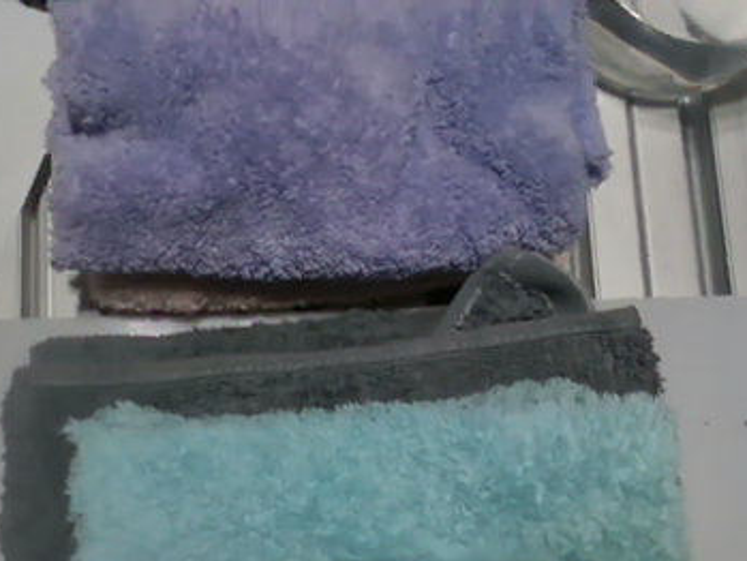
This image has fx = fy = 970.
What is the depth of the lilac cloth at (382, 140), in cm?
27.3
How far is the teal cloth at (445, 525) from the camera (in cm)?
22.6
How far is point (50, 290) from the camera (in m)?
0.327
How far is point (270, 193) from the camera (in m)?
0.269
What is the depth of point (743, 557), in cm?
30.8
